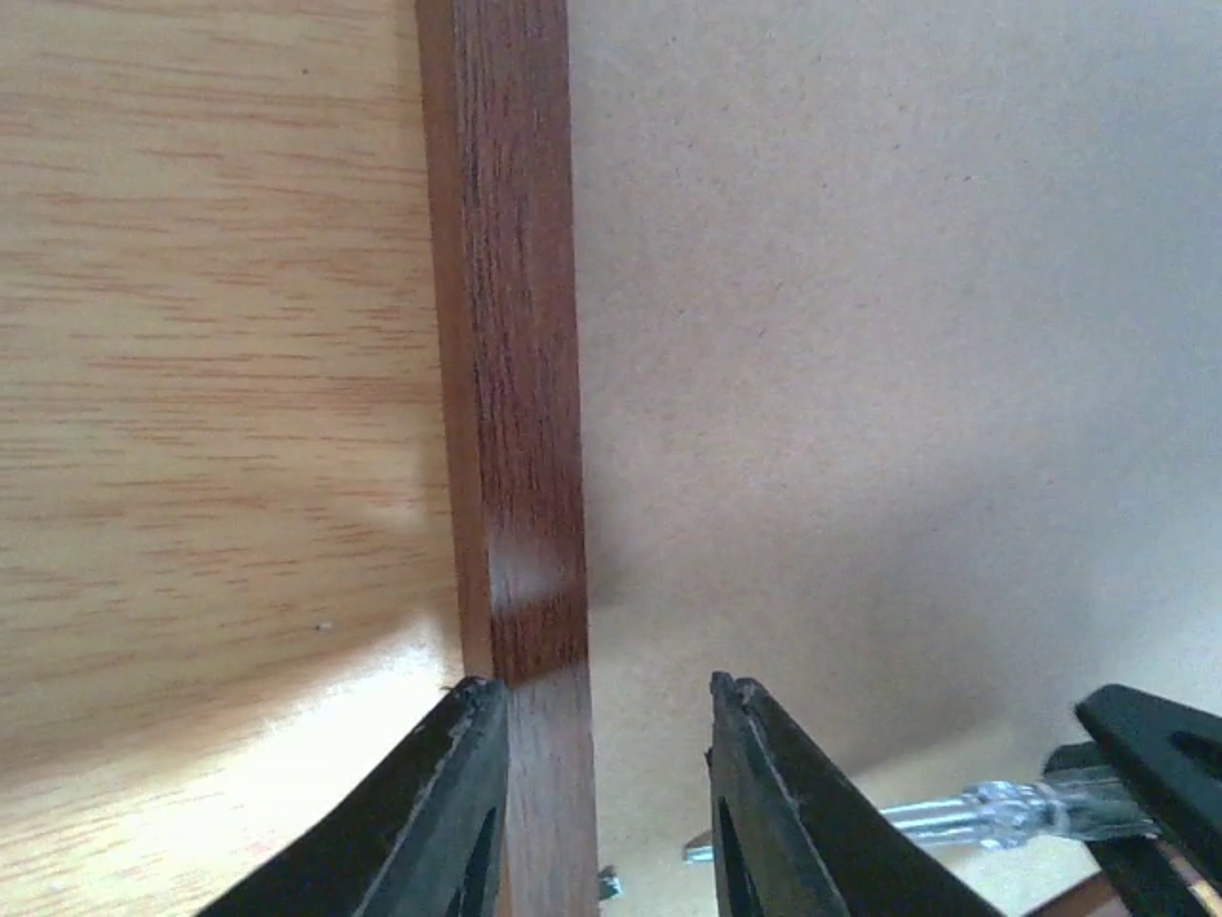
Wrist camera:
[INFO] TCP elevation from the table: 0.027 m
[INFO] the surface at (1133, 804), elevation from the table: 0.033 m
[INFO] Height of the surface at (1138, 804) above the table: 0.035 m
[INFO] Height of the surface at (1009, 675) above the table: 0.000 m
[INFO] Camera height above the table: 0.106 m
